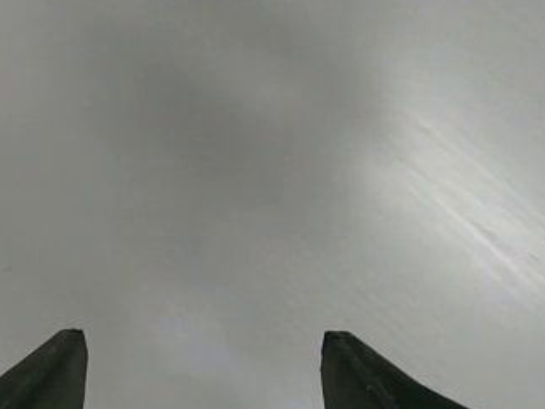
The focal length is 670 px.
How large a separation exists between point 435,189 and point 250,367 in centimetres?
13.2

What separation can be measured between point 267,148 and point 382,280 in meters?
0.088

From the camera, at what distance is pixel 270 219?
33.8 cm

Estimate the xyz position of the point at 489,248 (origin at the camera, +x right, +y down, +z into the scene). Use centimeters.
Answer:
(10.5, 2.2, 33.3)

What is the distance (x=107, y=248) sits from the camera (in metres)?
0.348

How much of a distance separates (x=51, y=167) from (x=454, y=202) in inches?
8.00

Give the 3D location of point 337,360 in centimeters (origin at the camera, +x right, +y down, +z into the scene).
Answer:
(1.2, 3.0, 13.0)

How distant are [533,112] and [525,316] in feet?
0.325

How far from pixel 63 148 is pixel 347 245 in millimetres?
153

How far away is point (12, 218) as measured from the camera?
1.144ft

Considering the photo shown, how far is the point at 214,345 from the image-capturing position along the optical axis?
35.3cm

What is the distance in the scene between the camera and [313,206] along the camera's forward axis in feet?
1.101

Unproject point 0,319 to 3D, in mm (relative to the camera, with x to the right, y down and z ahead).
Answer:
(-153, 65, 361)

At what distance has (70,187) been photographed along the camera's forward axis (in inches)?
13.51

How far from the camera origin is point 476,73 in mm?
318

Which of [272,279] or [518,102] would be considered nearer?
[518,102]

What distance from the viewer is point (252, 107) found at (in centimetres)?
32.9

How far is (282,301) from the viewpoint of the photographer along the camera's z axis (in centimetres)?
34.6

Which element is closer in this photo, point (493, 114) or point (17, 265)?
point (493, 114)

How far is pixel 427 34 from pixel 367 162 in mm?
64

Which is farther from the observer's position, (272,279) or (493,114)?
(272,279)
